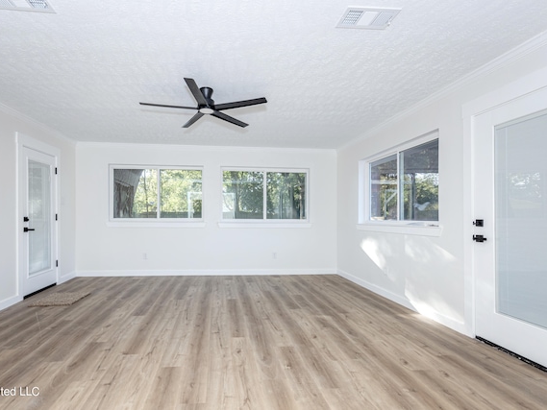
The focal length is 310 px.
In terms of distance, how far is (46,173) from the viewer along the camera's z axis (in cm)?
464

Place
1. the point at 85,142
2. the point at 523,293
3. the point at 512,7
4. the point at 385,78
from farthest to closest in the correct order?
the point at 85,142 > the point at 385,78 > the point at 523,293 > the point at 512,7

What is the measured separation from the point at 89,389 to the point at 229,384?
2.96 ft

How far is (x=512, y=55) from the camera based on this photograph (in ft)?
8.32

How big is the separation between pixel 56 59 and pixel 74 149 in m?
3.42

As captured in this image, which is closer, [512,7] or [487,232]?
[512,7]

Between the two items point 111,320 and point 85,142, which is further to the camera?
point 85,142

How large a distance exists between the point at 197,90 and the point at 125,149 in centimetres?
362

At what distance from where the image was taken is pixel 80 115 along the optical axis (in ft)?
13.1

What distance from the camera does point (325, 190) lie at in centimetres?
612

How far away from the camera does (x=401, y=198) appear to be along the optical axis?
431 cm

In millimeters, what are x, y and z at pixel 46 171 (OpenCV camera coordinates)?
(-3508, -520, 4639)

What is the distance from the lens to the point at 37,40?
226 centimetres

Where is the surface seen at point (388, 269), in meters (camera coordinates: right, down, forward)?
(1.58, 0.88, 4.27)

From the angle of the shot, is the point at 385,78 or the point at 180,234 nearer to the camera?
the point at 385,78

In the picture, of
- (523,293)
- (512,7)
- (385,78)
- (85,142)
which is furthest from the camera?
(85,142)

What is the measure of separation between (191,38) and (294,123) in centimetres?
233

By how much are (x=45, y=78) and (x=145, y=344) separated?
8.75 feet

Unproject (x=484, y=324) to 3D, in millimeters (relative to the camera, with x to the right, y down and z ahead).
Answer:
(1889, 1067, 2817)

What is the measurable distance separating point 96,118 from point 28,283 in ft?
8.05

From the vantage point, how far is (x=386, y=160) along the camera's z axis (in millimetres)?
4681

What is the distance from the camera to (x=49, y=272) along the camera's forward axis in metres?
4.64

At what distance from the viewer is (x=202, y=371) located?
2.22 metres
